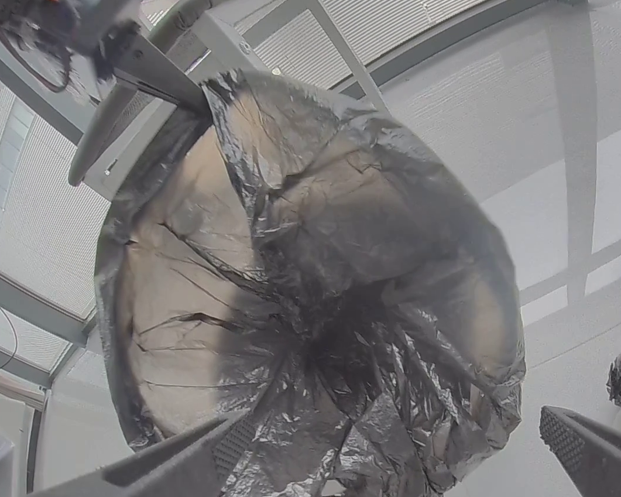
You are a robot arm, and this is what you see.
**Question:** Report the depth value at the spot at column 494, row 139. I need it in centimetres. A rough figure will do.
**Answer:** 48

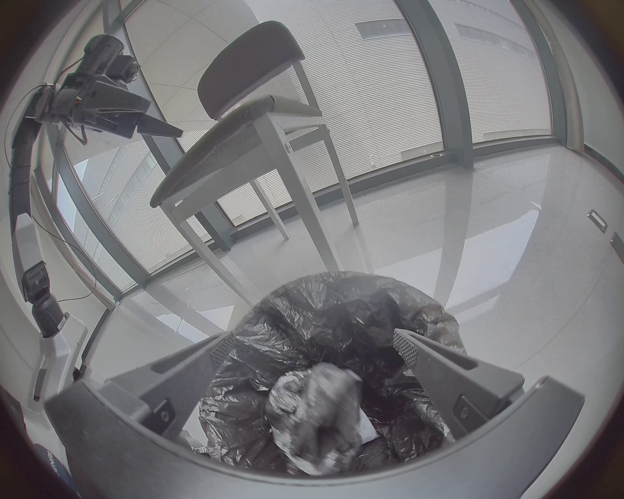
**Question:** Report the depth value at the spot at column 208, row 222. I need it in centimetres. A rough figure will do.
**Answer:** 88

